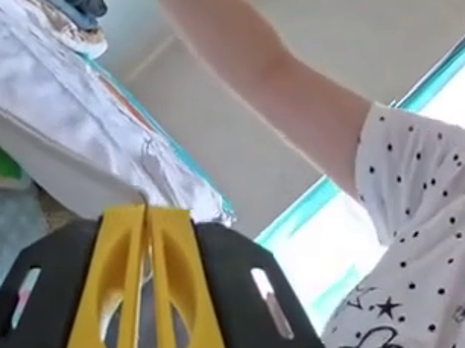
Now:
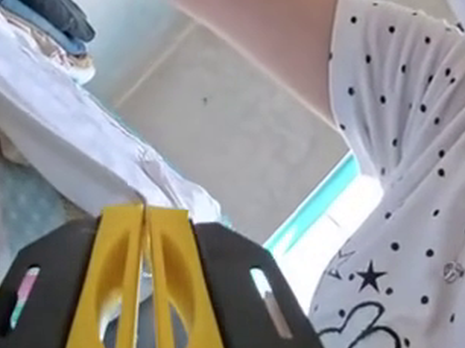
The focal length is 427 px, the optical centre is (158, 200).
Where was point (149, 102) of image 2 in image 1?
[164, 74]
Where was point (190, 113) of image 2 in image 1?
[205, 88]
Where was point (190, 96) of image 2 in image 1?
[206, 71]
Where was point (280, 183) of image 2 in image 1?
[290, 165]
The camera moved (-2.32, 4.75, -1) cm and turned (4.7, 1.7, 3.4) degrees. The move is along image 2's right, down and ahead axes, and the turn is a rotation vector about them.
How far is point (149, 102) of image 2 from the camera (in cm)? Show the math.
Same point in image 1: (164, 74)
Lens distortion: small
Without the rotation = (164, 74) rotated by (-4.7, -1.7, -3.4) degrees = (145, 111)
Disparity in y = 111 − 102 = 9 px, too small to triangulate
Depth ≈ 227.3 cm
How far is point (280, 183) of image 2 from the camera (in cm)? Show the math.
Same point in image 1: (290, 165)
Lens distortion: small
Without the rotation = (290, 165) rotated by (-4.7, -1.7, -3.4) degrees = (275, 193)
Disparity in y = 193 − 183 = 10 px
Pixels from centre = 193 − 200 = -7 px
Depth = (focal length × move down − pixels from centre × move ahead) ÷ disparity = (427 × 4.75 − (-7) × (-1)) ÷ 10 = (2028.25 − 7) ÷ 10 = 2021.25 ÷ 10 = 202.1 cm
